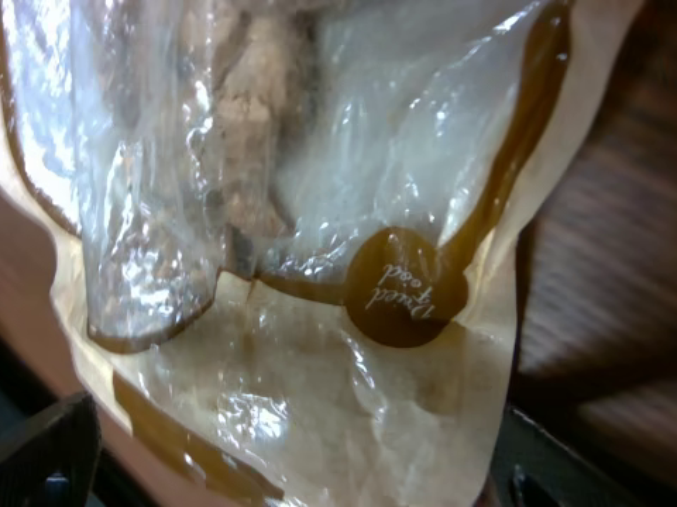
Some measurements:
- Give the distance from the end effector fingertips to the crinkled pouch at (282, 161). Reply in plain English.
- I estimate 5.3 centimetres.
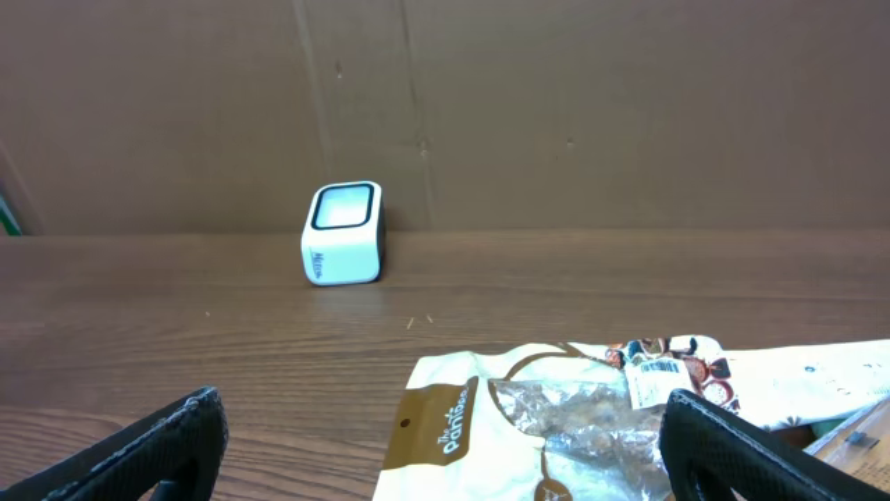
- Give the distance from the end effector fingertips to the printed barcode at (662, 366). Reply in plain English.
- I estimate 26.2 centimetres.
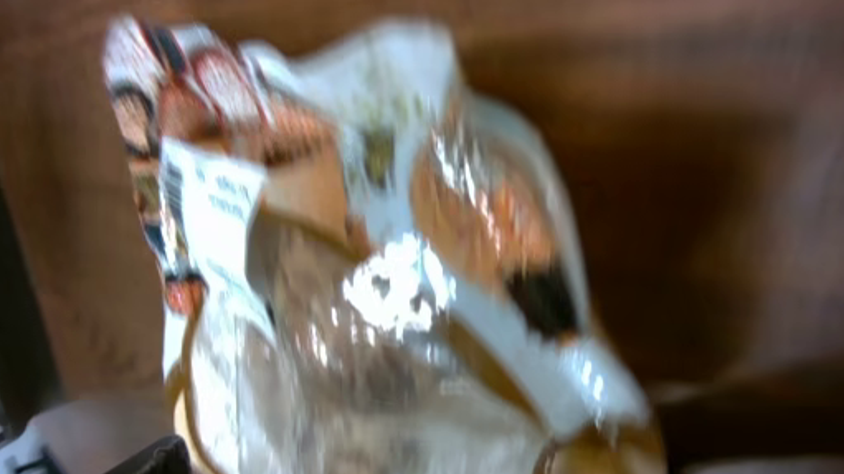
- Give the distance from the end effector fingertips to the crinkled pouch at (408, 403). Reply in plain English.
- I estimate 1.2 centimetres.
